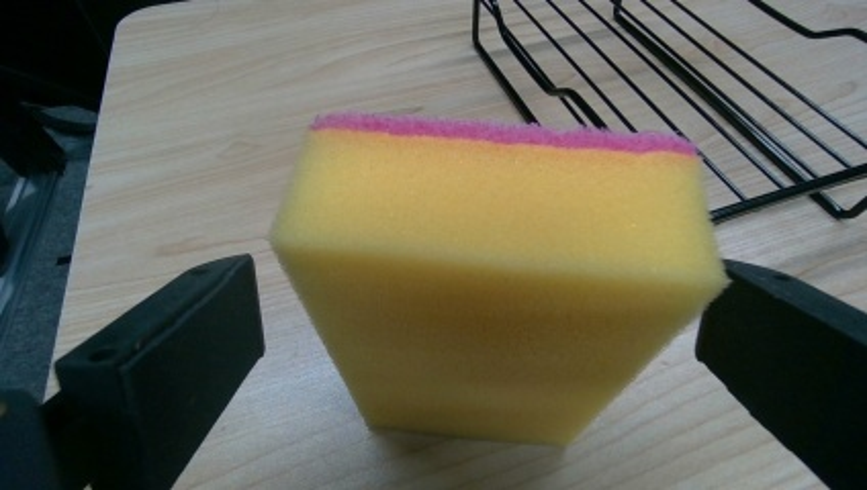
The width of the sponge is 6.7 centimeters.
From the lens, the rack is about 27.5 centimeters away.
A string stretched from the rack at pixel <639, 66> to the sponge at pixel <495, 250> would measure 26.5 centimeters.
